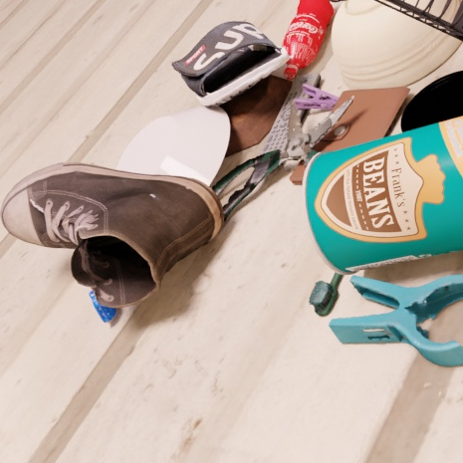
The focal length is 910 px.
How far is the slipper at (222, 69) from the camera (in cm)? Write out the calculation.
Edge pixels: (185, 83), (270, 39)
True size parallel to the image plane ≈ 10.9 cm
Apparent size = √((270 - 185)² + (83 - 39)²) = 96 px
Depth = focal length · true size / apparent size = 910 · 10.9 / 96 = 103.3 cm
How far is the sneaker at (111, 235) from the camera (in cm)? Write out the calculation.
Edge pixels: (2, 224), (222, 224)
True size parallel to the image plane ≈ 20.5 cm
Apparent size = 222 - 2 = 220 px
Depth = focal length · true size / apparent size = 910 · 20.5 / 220 = 84.8 cm
